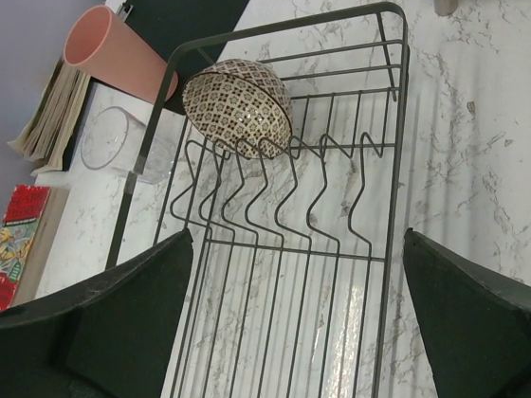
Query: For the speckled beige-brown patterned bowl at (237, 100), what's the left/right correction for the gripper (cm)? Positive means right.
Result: -5.7
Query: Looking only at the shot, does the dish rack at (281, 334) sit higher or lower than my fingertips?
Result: lower
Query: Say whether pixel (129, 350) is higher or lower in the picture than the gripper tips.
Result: lower
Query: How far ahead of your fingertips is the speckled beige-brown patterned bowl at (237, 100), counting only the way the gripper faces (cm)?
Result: 20.7
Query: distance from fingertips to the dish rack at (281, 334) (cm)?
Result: 25.2
